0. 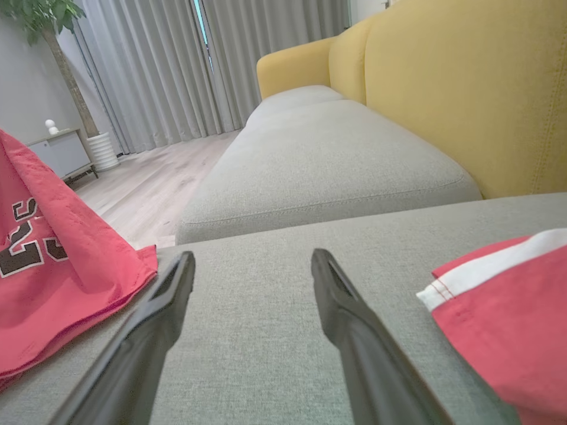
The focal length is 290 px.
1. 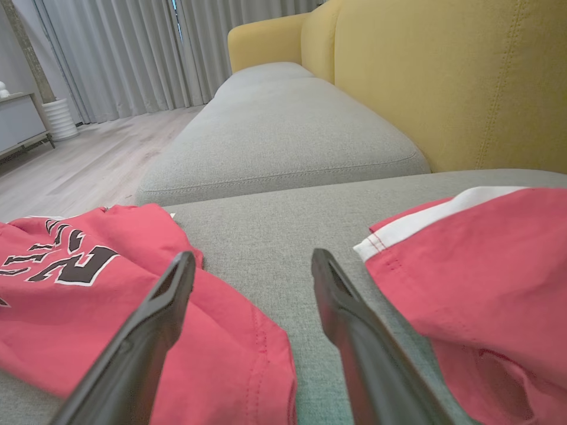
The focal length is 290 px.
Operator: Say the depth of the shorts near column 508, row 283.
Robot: 14.4 cm
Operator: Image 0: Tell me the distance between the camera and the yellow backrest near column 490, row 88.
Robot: 50.7 cm
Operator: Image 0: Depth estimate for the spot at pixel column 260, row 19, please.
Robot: 310.2 cm
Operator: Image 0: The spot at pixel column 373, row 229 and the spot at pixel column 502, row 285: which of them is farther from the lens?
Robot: the spot at pixel column 373, row 229
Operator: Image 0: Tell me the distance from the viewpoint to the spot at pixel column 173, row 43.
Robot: 319.0 cm
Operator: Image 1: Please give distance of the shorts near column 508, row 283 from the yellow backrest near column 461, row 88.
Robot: 44.6 cm
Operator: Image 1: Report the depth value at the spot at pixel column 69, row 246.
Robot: 24.0 cm
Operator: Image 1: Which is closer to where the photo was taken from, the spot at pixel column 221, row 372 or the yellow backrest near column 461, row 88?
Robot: the spot at pixel column 221, row 372
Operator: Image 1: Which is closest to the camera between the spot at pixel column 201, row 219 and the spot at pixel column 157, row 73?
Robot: the spot at pixel column 201, row 219
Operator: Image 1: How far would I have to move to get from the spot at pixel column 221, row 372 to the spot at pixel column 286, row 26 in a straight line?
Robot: 269.5 cm
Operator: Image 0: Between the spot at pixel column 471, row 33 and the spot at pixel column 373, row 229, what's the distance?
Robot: 44.5 cm
